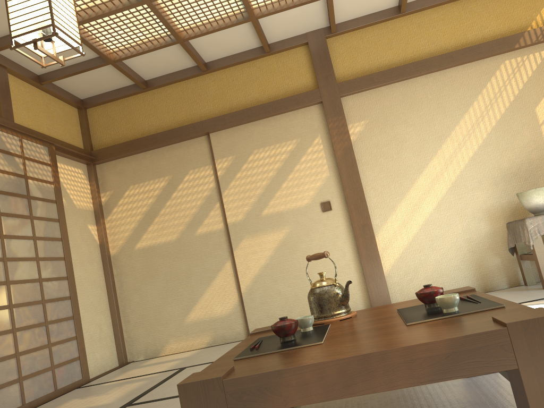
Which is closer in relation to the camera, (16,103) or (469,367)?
(469,367)

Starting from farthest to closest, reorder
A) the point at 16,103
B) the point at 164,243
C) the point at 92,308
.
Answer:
the point at 164,243 > the point at 92,308 > the point at 16,103

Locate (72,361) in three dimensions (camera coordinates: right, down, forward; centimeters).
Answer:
(-174, 137, 410)

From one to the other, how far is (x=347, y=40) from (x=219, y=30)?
141 centimetres

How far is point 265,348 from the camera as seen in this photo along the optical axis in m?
1.60

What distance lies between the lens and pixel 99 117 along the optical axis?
17.8 feet

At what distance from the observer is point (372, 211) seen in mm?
4747

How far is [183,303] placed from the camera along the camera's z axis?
504cm

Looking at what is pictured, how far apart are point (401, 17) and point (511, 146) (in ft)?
5.66

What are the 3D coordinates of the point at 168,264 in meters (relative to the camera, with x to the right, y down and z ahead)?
(-1.13, 0.66, 5.12)

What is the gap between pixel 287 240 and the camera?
4881 mm

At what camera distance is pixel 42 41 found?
2155 mm

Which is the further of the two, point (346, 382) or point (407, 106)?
point (407, 106)

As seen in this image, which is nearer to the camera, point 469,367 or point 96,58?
point 469,367

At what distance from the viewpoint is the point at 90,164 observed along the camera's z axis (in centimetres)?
530

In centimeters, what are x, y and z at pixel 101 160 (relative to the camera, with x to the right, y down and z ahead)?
(-192, -49, 529)

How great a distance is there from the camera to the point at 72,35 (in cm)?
223

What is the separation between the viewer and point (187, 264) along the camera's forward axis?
5.08 metres

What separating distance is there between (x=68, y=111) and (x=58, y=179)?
1.06 m

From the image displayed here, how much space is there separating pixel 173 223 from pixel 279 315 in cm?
152

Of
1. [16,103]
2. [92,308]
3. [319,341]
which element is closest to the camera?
[319,341]

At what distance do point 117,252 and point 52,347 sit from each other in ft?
4.88

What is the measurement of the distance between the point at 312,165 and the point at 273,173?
1.37 feet
